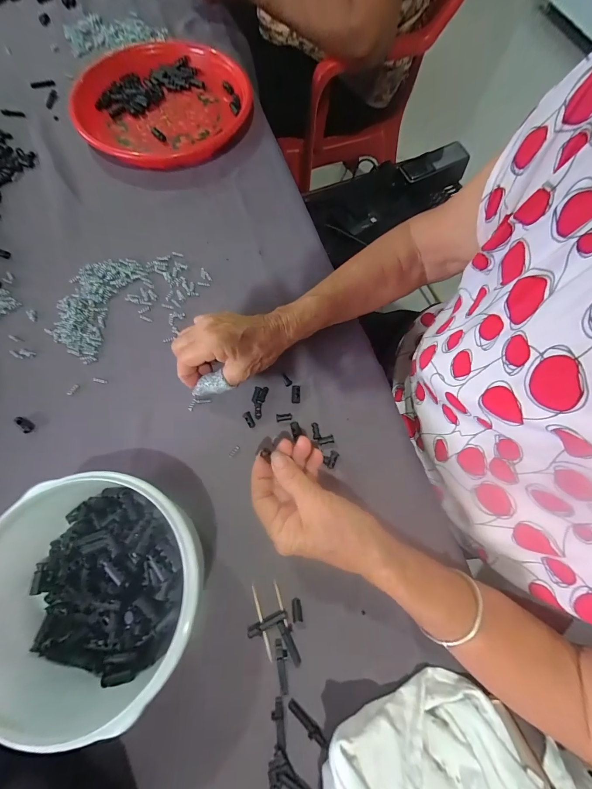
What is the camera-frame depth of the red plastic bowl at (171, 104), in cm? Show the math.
Opposite edges: (68, 104), (253, 104)
Actual span across the view ~ 27.5 cm
Apparent span = 253 - 68 = 185 px
Focal length ~ 320 px
Distance from the camera = focal length * actual span / apparent span = 320 * 27.5 / 185 = 47.6 cm
